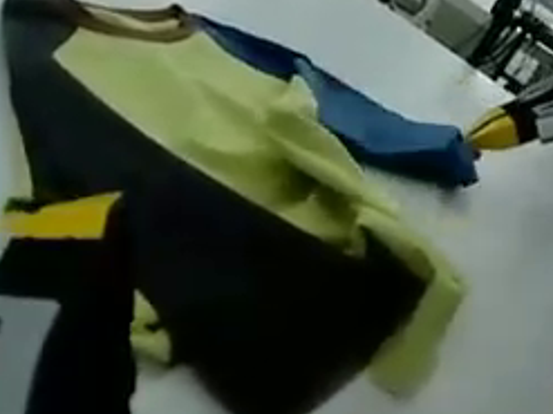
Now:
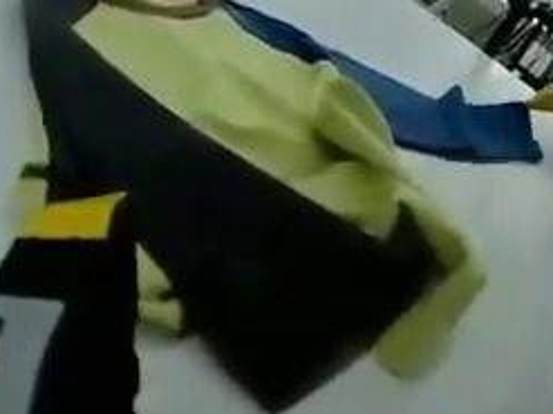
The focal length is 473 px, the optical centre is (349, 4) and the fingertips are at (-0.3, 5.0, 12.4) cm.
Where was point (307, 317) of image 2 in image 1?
[295, 342]
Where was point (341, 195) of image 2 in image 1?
[324, 220]
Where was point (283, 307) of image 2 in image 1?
[271, 334]
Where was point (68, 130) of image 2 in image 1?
[50, 159]
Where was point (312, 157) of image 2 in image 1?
[295, 183]
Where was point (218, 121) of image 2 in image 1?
[199, 148]
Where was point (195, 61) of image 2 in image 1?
[177, 86]
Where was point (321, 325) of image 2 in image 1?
[310, 349]
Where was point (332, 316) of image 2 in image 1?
[324, 338]
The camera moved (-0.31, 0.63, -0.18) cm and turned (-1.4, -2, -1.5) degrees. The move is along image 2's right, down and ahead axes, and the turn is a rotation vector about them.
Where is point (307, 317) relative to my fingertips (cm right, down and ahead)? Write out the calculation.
In image 1: (295, 342)
Lens distortion: too large to triangulate
Depth ≈ 17.8 cm
Right of the camera ≈ -1.9 cm
Down from the camera ≈ 14.1 cm
Offset = (right, down, depth) - fingertips = (-1.9, 14.1, 17.8) - (-0.3, 5.0, 12.4) = (-1.6, 9.1, 5.4) cm
Between the fingers? no
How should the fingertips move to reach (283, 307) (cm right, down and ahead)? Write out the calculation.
In image 1: (271, 334)
Lens distortion: too large to triangulate
Depth ≈ 17.5 cm
Right of the camera ≈ -2.9 cm
Down from the camera ≈ 13.4 cm
Offset = (right, down, depth) - fingertips = (-2.9, 13.4, 17.5) - (-0.3, 5.0, 12.4) = (-2.6, 8.4, 5.1) cm
Between the fingers? no
